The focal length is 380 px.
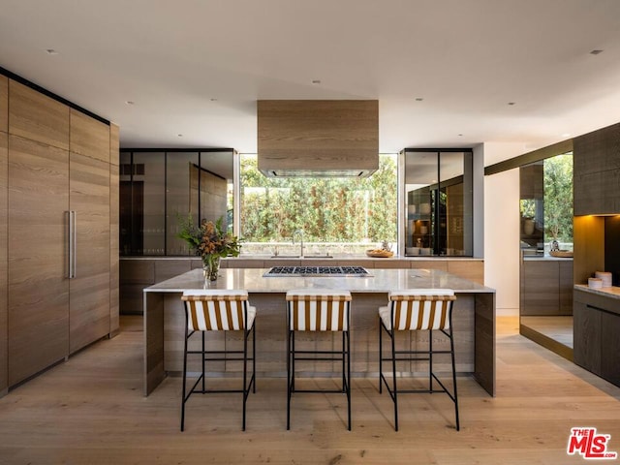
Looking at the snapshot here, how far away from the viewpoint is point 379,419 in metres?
2.81

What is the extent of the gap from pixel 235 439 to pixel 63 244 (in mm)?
2711

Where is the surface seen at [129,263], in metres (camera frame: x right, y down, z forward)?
(-2.84, 0.49, 5.99)

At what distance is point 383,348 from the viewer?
3.54 meters

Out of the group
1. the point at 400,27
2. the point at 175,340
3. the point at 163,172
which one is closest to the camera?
the point at 400,27

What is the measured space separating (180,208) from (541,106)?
17.5 feet

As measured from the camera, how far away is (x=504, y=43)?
2709mm

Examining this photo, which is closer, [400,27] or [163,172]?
[400,27]

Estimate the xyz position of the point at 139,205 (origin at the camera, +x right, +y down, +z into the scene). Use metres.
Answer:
(-2.88, -0.45, 6.43)

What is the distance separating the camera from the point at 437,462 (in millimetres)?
2318

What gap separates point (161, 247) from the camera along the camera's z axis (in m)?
6.44

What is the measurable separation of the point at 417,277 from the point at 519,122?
2620 mm

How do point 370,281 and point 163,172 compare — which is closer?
point 370,281

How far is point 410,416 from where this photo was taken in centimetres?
287

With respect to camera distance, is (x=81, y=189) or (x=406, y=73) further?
(x=81, y=189)

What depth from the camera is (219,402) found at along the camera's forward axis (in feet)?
10.2

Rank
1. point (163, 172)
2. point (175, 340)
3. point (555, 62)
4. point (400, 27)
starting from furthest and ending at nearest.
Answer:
point (163, 172)
point (175, 340)
point (555, 62)
point (400, 27)

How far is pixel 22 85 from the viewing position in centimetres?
335

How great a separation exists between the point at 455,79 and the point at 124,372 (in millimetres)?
4156

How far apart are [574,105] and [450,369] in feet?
10.2

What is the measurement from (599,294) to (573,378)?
822mm

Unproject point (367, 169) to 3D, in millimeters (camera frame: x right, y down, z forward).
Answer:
(607, -668, 4016)

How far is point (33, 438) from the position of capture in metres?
2.58
